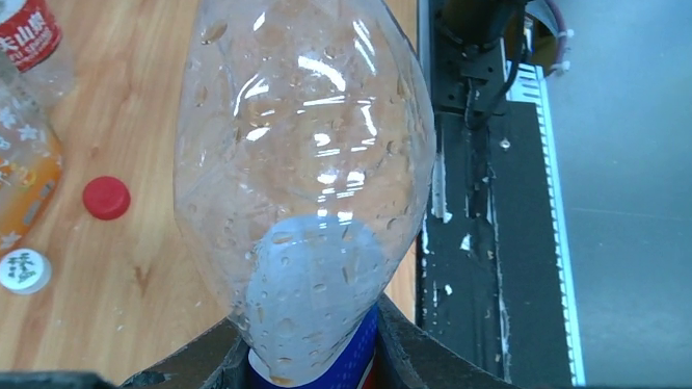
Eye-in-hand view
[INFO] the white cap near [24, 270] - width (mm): 32
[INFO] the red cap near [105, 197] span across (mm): 33
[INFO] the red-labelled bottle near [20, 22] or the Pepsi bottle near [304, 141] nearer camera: Pepsi bottle
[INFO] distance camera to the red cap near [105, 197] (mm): 327
